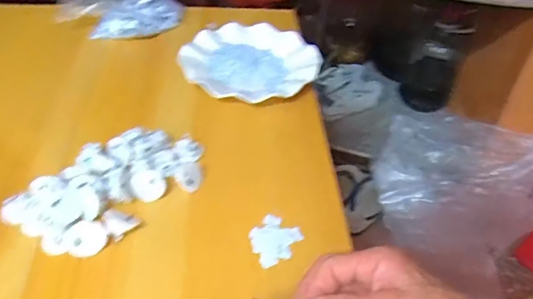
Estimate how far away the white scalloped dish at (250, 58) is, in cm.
65.9
